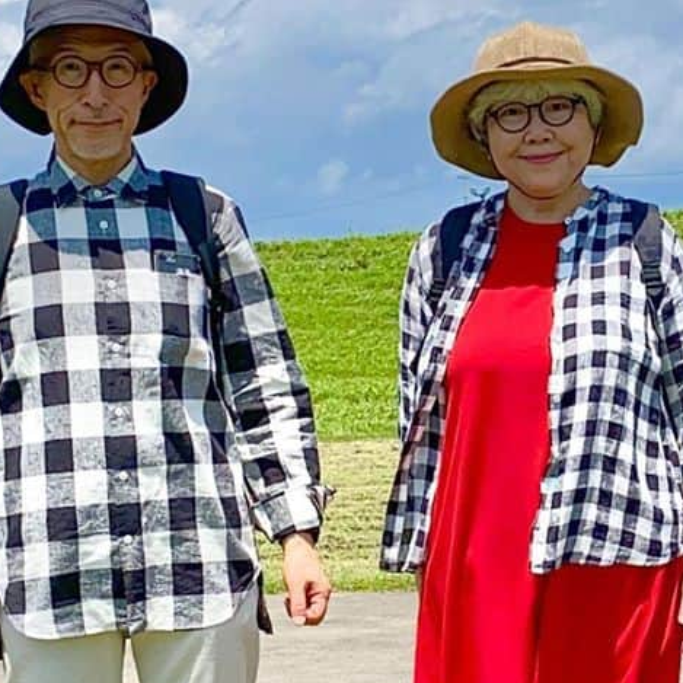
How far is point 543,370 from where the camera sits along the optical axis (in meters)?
4.06

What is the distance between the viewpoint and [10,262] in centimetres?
382

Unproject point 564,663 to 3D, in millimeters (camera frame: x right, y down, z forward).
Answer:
(445, 642, 4003)

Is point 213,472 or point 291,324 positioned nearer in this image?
point 213,472

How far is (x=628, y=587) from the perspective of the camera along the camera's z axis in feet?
13.2

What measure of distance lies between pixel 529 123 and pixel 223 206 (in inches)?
26.1

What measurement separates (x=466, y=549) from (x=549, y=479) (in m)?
0.22

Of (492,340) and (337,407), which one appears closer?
(492,340)

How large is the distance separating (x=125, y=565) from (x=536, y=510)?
851 millimetres

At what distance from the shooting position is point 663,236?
4.14 metres

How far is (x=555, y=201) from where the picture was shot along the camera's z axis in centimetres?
420

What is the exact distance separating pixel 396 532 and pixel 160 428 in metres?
0.69

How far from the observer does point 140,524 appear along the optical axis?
3.72 m

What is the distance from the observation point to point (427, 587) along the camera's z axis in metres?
4.15

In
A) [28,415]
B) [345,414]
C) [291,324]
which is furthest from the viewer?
[291,324]

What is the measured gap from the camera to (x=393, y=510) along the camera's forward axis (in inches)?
169

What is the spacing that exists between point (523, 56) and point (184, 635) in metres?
1.37

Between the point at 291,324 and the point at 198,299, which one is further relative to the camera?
the point at 291,324

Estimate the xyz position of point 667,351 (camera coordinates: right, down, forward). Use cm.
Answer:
(66, 2, 411)

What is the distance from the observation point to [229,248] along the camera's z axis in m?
3.94

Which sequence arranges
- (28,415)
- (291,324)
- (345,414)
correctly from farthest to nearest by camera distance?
1. (291,324)
2. (345,414)
3. (28,415)

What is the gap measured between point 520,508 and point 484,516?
0.08 m

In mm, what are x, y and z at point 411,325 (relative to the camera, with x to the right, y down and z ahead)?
(148, -33, 4287)
